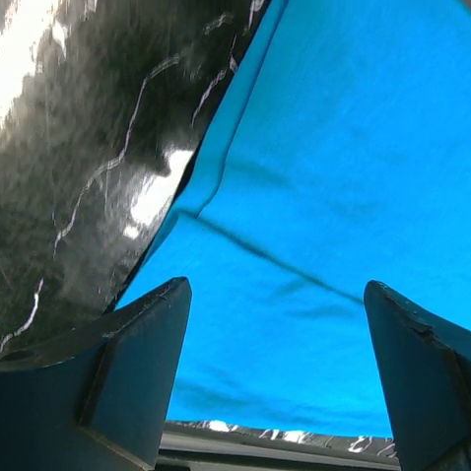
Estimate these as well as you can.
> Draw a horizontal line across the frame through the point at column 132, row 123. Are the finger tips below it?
yes
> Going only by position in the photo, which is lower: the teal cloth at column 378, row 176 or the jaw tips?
the jaw tips
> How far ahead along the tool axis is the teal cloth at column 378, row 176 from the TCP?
3.4 inches
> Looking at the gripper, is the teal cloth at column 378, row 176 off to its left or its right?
right
